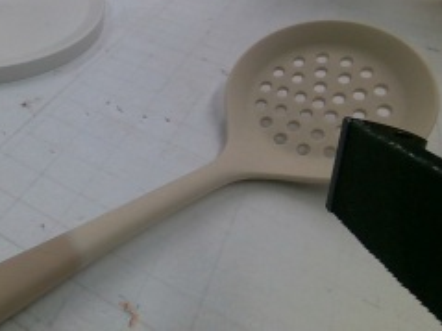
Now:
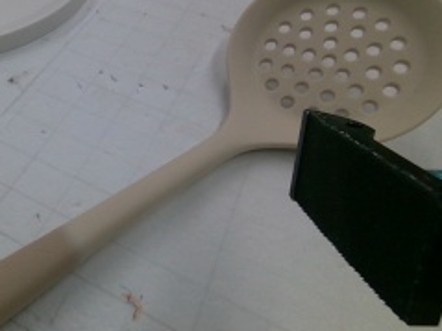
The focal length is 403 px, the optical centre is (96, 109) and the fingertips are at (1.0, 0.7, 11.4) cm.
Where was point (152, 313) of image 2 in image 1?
[147, 322]
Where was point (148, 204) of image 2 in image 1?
[147, 221]
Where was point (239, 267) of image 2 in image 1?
[232, 285]
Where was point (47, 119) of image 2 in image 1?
[56, 140]
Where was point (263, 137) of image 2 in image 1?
[257, 168]
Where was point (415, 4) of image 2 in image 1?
[395, 56]
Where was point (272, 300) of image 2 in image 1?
[263, 318]
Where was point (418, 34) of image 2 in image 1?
[399, 83]
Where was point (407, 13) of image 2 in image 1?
[389, 64]
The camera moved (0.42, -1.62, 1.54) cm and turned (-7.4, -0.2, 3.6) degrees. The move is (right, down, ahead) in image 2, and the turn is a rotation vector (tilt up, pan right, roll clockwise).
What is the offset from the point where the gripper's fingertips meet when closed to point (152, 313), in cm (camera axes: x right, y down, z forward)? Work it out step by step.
In image 1: (147, 322)
Lens distortion: small
Without the rotation = (147, 322) rotated by (7.4, 0.2, -3.6) degrees = (157, 256)
Disparity in y = 256 - 313 = -57 px
Pixels from centre = 256 - 109 = 147 px
Depth = (focal length * move down - pixels from centre * move ahead) / disparity = (403 * (-1.62) - 147 * 1.54) / (-57) = (-652.86 - 226.38) / (-57) = -879.24 / (-57) = 15.4 cm
Right of the camera = (x - centre x) * depth / focal length = (152 - 96) * 15.4 / 403 = 2.1 cm
Down from the camera = (y - centre y) * depth / focal length = (313 - 109) * 15.4 / 403 = 7.8 cm
From the fingertips = (right, down, depth) - fingertips = (2.1, 7.8, 15.4) - (1.0, 0.7, 11.4) = (1.1, 7.1, 4.0) cm
Between the fingers? no
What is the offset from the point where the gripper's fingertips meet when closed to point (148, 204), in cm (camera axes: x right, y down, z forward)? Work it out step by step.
In image 1: (147, 221)
Lens distortion: small
Without the rotation = (147, 221) rotated by (7.4, 0.2, -3.6) degrees = (152, 163)
Disparity in y = 163 - 204 = -41 px
Pixels from centre = 163 - 109 = 54 px
Depth = (focal length * move down - pixels from centre * move ahead) / disparity = (403 * (-1.62) - 54 * 1.54) / (-41) = (-652.86 - 83.16) / (-41) = -736.02 / (-41) = 18.0 cm
Right of the camera = (x - centre x) * depth / focal length = (148 - 96) * 18.0 / 403 = 2.3 cm
Down from the camera = (y - centre y) * depth / focal length = (204 - 109) * 18.0 / 403 = 4.2 cm
From the fingertips = (right, down, depth) - fingertips = (2.3, 4.2, 18.0) - (1.0, 0.7, 11.4) = (1.3, 3.5, 6.6) cm
Between the fingers? no
